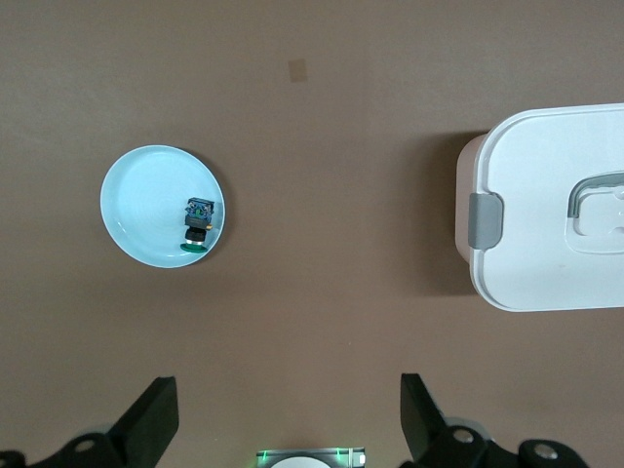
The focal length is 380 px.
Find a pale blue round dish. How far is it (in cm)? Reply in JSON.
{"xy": [148, 187], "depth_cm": 56.8}
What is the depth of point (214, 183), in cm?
56.1
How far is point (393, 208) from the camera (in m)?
0.578
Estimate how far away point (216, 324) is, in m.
0.623
